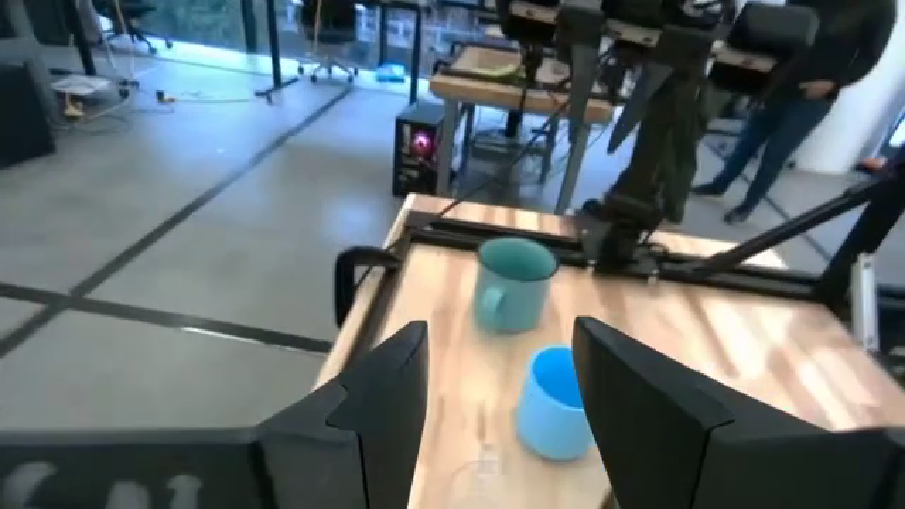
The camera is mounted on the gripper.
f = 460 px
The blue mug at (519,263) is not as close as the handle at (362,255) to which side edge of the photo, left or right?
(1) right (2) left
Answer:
(2) left
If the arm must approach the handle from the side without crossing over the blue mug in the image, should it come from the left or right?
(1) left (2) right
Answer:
(1) left
